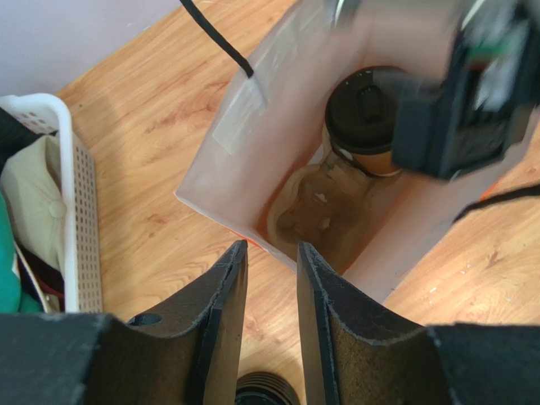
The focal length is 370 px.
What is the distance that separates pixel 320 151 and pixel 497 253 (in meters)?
0.229

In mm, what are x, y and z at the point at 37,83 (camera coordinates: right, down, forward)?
(-310, -159, 487)

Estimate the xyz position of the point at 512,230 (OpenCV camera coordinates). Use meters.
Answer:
(0.272, 0.031, 0.404)

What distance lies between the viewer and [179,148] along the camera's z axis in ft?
1.562

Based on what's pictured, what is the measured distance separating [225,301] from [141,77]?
486mm

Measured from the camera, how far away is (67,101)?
511mm

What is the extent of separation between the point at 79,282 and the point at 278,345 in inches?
9.06

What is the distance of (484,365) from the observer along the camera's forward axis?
0.099 feet

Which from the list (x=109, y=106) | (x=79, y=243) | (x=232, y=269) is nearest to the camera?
(x=232, y=269)

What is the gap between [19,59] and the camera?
44.6 centimetres

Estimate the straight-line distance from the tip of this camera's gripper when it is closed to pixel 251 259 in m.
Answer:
0.297

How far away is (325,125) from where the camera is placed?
38.1 centimetres

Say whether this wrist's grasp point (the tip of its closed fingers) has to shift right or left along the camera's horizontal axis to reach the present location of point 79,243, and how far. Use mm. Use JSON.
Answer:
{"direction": "left", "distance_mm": 208}

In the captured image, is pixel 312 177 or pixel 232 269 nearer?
pixel 232 269

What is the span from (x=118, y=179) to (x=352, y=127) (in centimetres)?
31.8

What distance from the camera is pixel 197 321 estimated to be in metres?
0.071

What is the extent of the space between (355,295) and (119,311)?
0.436 meters

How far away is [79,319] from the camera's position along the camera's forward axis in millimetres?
33

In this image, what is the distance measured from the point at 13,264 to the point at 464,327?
0.383 meters

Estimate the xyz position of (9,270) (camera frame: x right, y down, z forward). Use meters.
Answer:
(-0.229, 0.060, 0.320)

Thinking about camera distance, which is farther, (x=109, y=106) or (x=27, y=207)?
(x=109, y=106)

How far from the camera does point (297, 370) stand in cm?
41.5

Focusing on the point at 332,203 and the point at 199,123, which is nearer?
the point at 332,203

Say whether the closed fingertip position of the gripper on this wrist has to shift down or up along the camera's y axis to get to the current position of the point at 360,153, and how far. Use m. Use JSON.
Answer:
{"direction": "up", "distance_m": 0.065}

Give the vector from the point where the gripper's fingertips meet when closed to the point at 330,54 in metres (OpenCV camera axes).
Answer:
(0.046, -0.136, 0.136)

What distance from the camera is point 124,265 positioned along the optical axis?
0.463 m

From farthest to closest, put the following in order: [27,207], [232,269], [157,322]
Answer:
1. [27,207]
2. [232,269]
3. [157,322]
